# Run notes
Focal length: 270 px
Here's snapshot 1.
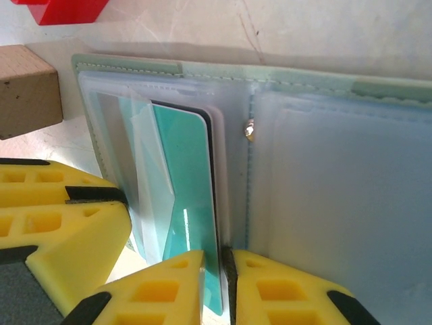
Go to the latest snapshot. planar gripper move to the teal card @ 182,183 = Left 0.4 in, up 1.1 in.
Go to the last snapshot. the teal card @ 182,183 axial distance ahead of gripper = 0.3 in.
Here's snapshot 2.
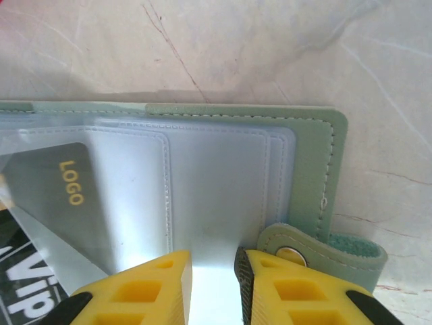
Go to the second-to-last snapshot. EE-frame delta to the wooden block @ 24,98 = Left 3.4 in, up 1.8 in, forward 2.0 in.
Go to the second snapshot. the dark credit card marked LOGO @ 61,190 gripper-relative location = Left 2.3 in, up 0.7 in, forward 0.7 in.
